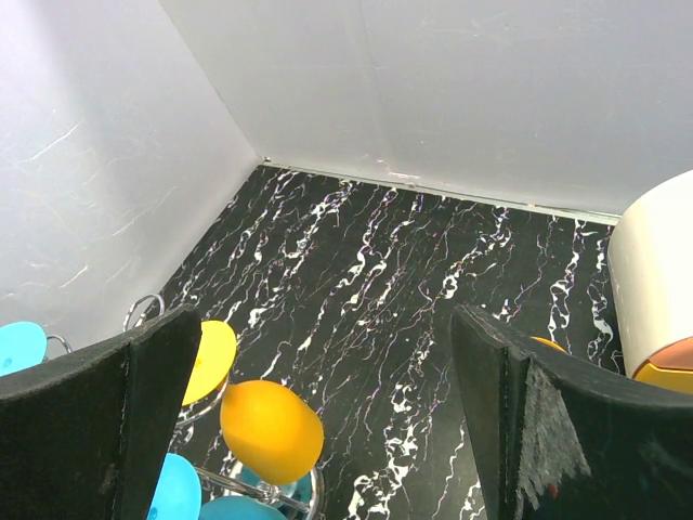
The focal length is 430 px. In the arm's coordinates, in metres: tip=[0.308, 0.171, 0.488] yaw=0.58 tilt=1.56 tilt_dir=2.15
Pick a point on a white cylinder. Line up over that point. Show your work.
White cylinder: pixel (651, 244)
Spot straight below the gripper: (469, 514)
Offset right in the picture ≈ 0.227 m
Offset up in the picture ≈ 0.178 m
Picture right, in the arm's axes = (cos(yaw), sin(yaw)) = (cos(0.58), sin(0.58)) = (0.836, 0.548)
Picture up, in the arm's axes = (-sin(yaw), cos(yaw)) = (-0.548, 0.836)
Move = offset right * picture right + offset up * picture up = 0.227 * (0.836, 0.548) + 0.178 * (-0.548, 0.836) = (0.092, 0.273) m
New position = tip + move = (0.308, 0.171) + (0.092, 0.273) = (0.400, 0.444) m
Distance to move = sqrt(0.092^2 + 0.273^2) = 0.288 m
Already lined up (within 0.02 m)? 0.288 >= 0.02, so no
